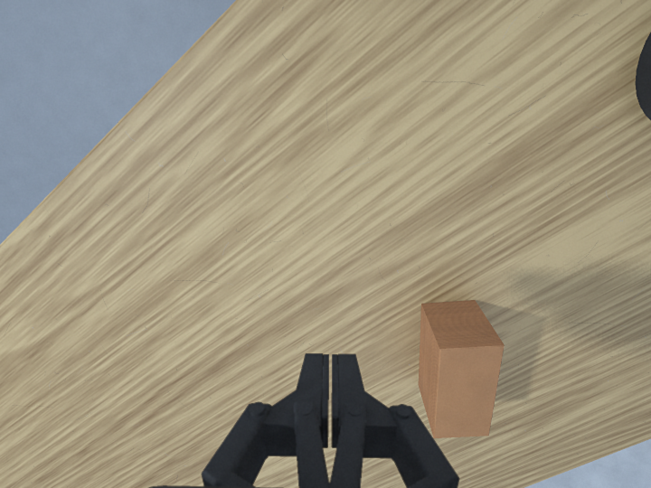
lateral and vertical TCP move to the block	right by 3.6 inches and down by 3.1 inches
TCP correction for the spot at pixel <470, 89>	right by 3.4 inches and up by 4.0 inches
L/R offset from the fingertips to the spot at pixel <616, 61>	right by 6.8 inches
